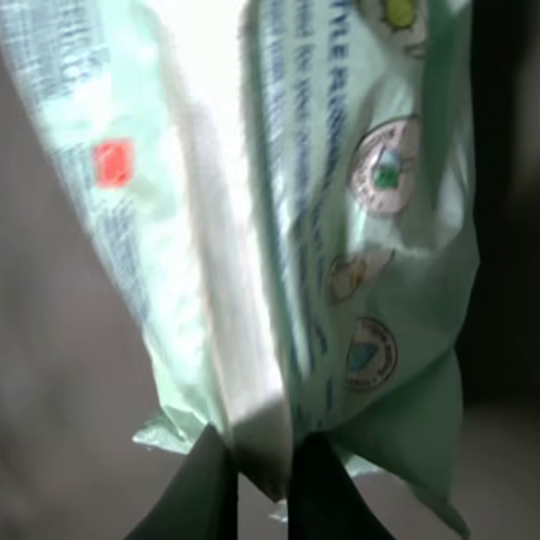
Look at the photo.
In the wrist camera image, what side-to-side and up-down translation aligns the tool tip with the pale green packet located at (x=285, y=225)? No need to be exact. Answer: Right by 5 millimeters; up by 49 millimeters.
